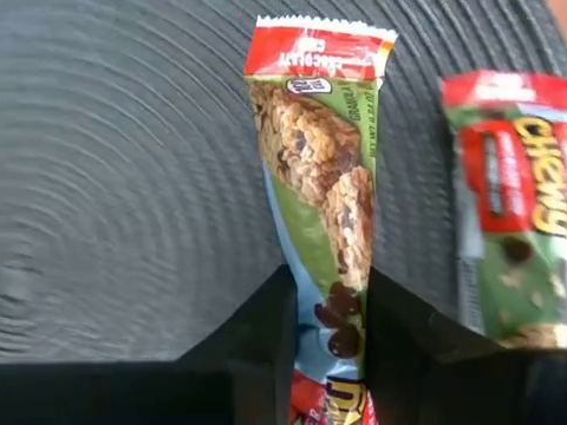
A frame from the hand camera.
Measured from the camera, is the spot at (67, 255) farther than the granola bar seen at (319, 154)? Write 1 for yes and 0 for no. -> 1
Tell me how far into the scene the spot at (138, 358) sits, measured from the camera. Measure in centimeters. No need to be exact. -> 12
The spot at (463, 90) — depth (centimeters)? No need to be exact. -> 11
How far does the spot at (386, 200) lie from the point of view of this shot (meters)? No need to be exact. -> 0.12
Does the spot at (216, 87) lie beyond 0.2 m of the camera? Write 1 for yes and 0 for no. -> 0
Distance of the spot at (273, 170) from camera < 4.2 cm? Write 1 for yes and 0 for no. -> 0
